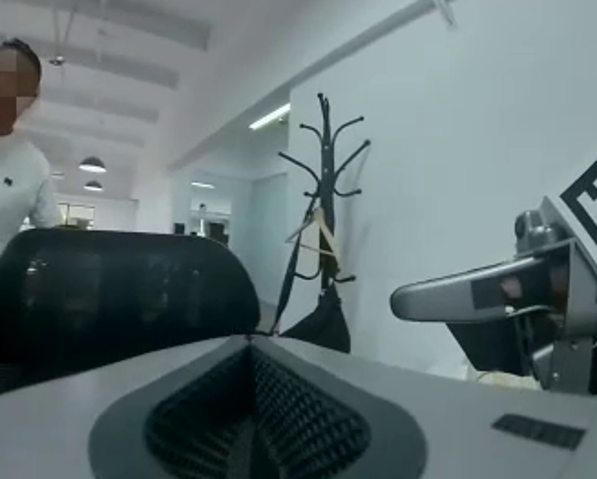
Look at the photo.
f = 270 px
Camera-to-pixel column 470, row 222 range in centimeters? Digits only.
89.3
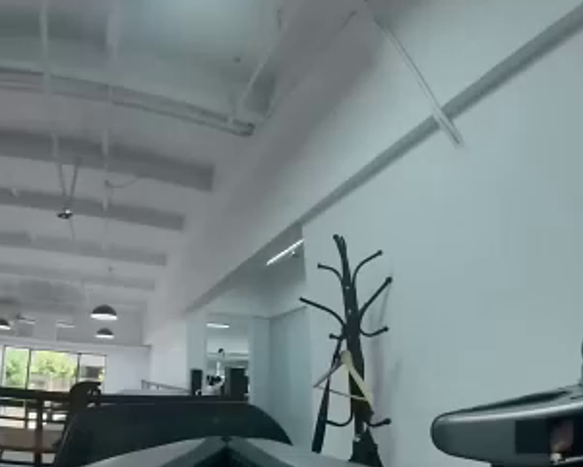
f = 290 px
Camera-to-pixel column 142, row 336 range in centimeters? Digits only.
510.2
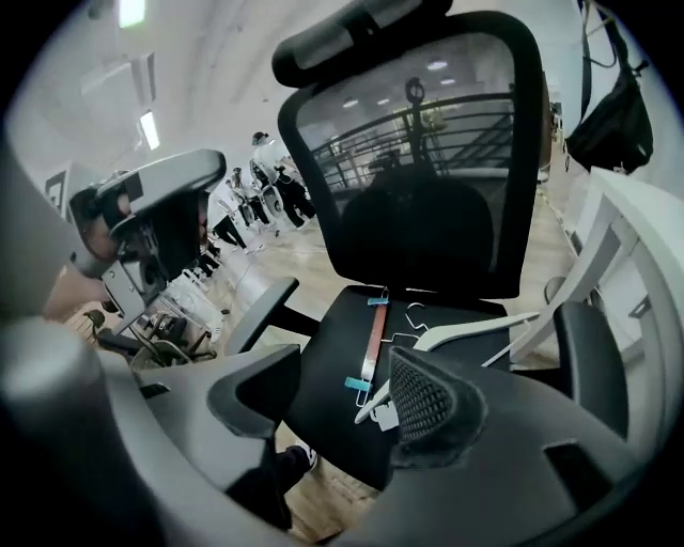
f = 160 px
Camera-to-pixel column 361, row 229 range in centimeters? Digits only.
37.0
